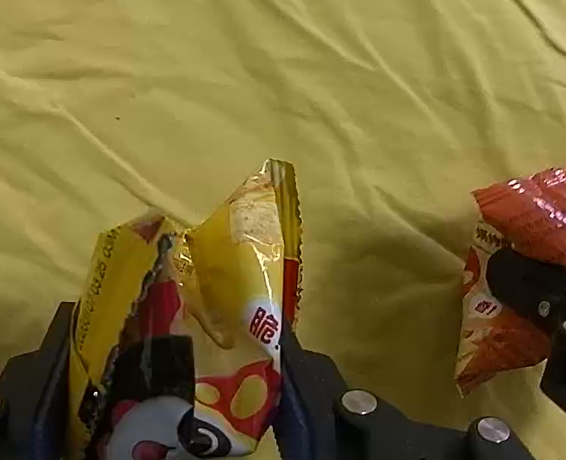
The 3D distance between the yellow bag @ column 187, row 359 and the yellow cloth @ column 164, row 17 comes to 0.162 m.
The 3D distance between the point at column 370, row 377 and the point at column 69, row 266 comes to 0.130 m.
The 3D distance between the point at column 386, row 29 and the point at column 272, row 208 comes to 0.161 m.
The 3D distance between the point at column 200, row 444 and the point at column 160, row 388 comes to 0.013 m.
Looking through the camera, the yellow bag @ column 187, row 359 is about 0.079 m away.
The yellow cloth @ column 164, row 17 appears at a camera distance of 0.186 m.
